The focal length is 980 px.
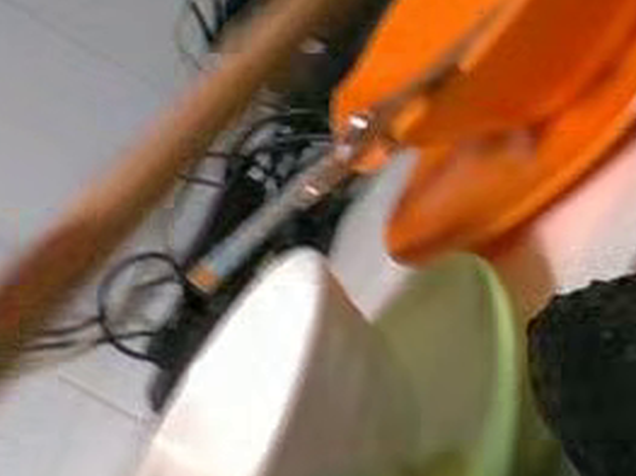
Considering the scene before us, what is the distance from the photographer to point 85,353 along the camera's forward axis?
2.904ft

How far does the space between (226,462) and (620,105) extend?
0.625ft

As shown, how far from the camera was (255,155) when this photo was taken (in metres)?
0.684

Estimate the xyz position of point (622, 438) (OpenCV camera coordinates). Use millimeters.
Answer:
(26, 18, 89)

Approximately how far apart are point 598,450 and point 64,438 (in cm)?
83.7

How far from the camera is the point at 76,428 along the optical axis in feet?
2.874

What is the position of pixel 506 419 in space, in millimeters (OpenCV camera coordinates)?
(50, 49, 272)

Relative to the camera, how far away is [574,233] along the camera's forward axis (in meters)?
0.317

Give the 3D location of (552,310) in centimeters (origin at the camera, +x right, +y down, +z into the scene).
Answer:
(2.4, 0.7, 10.4)

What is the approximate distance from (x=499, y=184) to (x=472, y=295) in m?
0.066

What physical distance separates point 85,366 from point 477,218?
23.55 inches

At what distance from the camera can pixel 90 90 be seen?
89.7 cm

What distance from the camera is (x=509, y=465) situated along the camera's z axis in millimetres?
265

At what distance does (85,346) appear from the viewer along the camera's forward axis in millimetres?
884

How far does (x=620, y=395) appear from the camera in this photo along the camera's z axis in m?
0.090

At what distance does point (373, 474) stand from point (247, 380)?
0.101m

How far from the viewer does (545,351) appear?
0.104m
